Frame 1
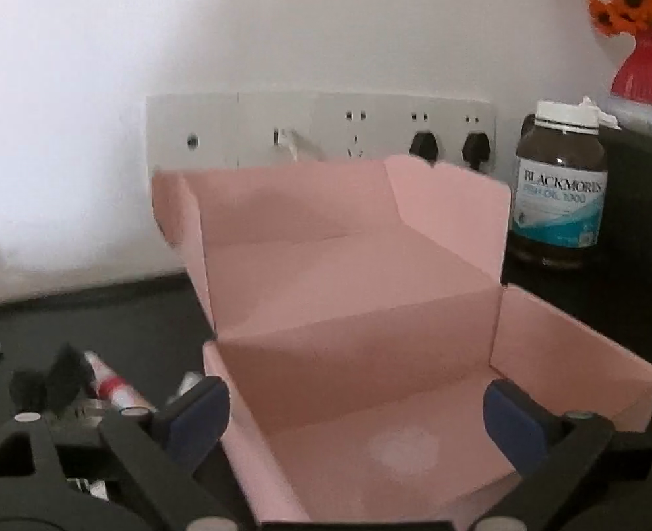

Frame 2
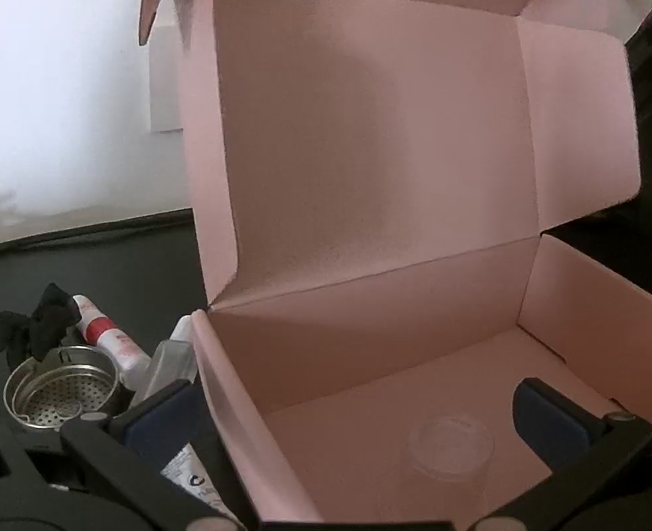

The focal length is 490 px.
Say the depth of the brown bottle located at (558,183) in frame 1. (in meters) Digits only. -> 0.415
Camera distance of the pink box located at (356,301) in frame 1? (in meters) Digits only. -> 0.249
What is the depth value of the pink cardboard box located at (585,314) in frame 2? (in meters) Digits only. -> 0.220
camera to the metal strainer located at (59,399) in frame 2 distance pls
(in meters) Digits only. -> 0.179
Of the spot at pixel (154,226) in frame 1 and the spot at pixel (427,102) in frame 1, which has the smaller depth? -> spot at pixel (154,226) in frame 1
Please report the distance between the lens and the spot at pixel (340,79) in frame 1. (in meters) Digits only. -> 0.473
